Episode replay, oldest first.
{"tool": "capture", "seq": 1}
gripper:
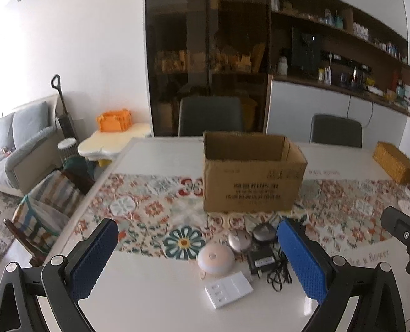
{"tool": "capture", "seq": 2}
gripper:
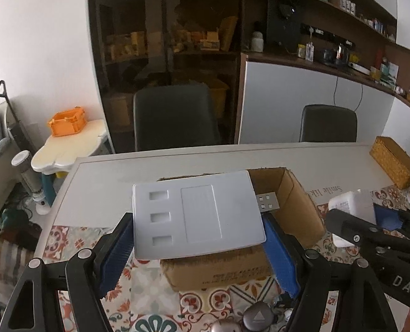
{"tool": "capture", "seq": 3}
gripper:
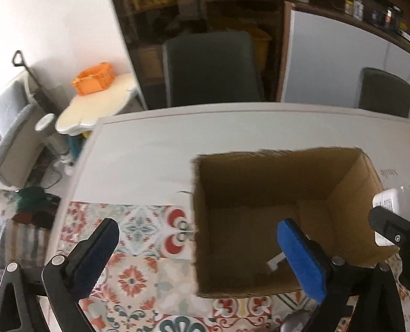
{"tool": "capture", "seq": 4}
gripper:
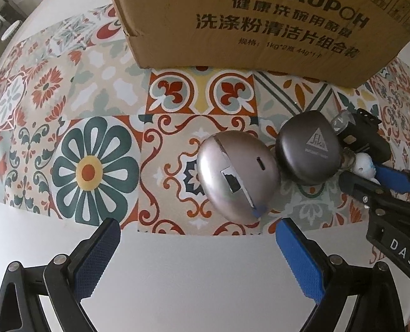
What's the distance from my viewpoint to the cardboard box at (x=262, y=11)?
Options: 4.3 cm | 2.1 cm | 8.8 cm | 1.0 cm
8.8 cm
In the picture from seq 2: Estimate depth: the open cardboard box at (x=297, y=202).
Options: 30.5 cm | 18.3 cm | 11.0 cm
30.5 cm
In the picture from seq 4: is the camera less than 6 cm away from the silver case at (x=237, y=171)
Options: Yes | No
No
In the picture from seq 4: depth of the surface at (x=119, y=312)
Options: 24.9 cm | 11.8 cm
11.8 cm
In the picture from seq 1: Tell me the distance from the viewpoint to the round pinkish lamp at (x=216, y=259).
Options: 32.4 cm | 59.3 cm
32.4 cm
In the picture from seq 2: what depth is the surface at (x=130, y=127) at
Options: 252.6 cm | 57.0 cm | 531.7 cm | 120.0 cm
120.0 cm
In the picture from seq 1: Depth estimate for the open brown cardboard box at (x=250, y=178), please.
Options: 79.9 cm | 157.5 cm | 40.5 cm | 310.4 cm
40.5 cm
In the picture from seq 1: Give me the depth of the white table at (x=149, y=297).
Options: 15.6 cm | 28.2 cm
28.2 cm
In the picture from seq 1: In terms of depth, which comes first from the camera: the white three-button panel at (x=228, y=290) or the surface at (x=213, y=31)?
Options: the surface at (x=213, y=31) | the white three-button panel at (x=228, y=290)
the white three-button panel at (x=228, y=290)
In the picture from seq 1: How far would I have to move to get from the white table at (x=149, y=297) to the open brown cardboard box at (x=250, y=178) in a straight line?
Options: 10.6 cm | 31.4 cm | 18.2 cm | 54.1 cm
31.4 cm
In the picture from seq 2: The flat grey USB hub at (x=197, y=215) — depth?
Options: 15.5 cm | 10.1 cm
10.1 cm
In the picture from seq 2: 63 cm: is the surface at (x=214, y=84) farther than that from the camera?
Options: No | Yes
Yes
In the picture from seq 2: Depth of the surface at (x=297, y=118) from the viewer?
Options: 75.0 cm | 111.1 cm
111.1 cm
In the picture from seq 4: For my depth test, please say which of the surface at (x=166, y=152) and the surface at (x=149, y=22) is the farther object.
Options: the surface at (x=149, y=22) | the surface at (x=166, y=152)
the surface at (x=166, y=152)
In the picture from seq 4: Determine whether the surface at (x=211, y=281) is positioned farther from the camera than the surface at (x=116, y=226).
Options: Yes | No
Yes
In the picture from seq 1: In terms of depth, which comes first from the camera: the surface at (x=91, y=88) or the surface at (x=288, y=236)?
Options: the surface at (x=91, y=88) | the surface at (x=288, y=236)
the surface at (x=288, y=236)
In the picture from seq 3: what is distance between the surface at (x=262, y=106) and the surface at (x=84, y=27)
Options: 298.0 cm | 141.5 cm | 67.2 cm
141.5 cm
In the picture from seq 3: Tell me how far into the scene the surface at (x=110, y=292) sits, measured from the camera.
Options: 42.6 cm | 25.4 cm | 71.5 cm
25.4 cm
